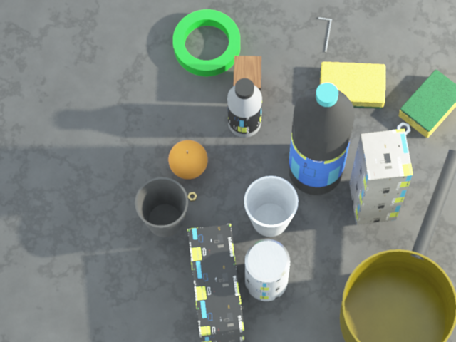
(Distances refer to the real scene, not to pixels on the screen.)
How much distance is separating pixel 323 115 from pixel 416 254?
27.7 cm

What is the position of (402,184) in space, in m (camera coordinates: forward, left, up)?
(1.853, -0.255, -0.020)

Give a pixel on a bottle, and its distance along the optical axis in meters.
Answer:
(320, 139), 1.810 meters

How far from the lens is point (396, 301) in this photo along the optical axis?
77.42 inches

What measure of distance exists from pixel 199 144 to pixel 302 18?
0.30m

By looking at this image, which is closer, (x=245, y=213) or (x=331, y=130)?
(x=331, y=130)

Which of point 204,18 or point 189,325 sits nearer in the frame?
point 189,325

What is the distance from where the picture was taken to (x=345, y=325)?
1874 mm

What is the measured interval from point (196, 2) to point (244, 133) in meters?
0.26

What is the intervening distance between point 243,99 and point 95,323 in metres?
0.41

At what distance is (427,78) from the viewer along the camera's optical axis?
206.5 cm

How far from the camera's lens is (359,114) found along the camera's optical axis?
2078mm

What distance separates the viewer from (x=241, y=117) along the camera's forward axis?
198.7 cm

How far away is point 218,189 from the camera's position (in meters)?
2.04

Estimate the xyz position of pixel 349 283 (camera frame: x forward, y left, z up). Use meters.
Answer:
(1.901, -0.182, -0.168)

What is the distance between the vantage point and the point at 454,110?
2078 millimetres

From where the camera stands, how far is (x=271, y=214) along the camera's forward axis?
201.7 centimetres
